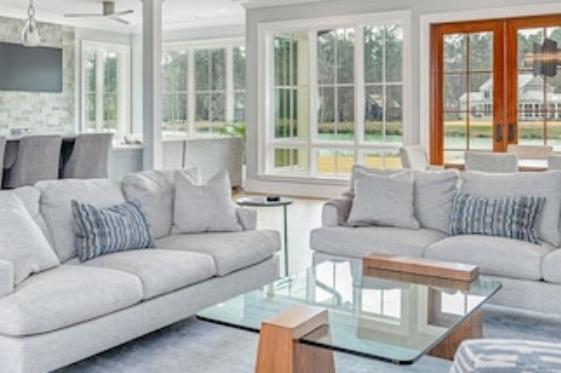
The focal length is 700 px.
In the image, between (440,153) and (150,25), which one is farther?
(440,153)

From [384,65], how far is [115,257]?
6349 mm

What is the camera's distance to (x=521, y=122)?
8.58 metres

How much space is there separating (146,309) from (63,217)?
0.73 metres

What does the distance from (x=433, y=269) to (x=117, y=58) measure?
9611mm

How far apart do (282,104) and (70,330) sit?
7489 millimetres

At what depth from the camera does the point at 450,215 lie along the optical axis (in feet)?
15.4

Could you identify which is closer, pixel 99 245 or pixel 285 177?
pixel 99 245

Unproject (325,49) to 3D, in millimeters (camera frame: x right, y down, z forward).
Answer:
(616, -1899, 9654)

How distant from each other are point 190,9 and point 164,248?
7.04 meters

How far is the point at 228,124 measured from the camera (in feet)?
38.9

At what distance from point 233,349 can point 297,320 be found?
3.24 feet

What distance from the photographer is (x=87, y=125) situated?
11617 millimetres

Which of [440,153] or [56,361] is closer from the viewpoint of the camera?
[56,361]

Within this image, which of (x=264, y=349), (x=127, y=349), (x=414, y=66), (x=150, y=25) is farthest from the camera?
(x=414, y=66)

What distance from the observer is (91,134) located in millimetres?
6138

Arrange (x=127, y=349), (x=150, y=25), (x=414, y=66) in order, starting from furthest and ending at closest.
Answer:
(x=414, y=66) → (x=150, y=25) → (x=127, y=349)

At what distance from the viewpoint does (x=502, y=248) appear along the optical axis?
417 centimetres

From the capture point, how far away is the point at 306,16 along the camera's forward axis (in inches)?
378

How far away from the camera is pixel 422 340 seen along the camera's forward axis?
2.66 m

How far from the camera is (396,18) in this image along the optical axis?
8989 millimetres

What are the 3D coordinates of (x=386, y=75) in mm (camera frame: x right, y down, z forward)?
(1366, -1460, 9247)

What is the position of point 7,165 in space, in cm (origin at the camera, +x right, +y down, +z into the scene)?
(-224, -16, 555)
